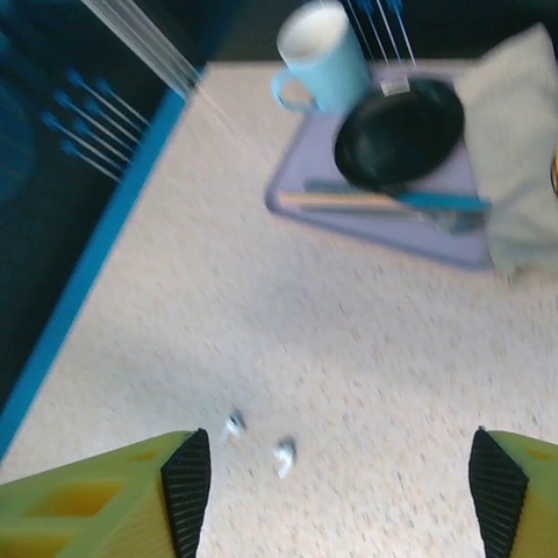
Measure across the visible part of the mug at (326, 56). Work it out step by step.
Real size: about 9.2 cm
Opposite edges: (281, 56), (363, 56)
Apparent size = 363 - 281 = 82 px
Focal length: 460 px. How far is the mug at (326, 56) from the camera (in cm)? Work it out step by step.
Depth = focal length * real size / apparent size = 460 * 9.2 / 82 = 51.6 cm
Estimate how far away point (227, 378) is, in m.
0.511
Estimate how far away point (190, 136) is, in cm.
70.1
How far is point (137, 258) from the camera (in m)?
0.651
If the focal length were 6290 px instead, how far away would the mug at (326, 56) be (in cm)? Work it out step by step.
Depth = focal length * real size / apparent size = 6290 * 9.2 / 82 = 705.7 cm
